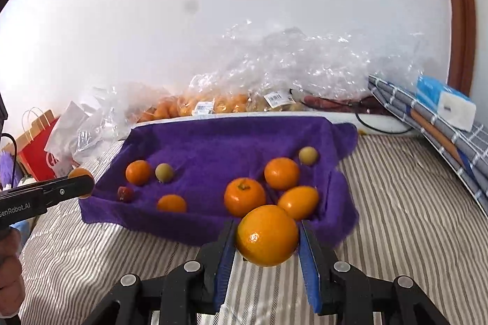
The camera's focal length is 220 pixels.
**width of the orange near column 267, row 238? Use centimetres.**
About 3.1cm

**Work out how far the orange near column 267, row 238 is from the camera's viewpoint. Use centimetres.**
About 10.0cm

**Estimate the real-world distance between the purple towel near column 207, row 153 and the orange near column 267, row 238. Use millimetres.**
About 253mm

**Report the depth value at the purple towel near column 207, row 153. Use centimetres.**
About 32.8cm

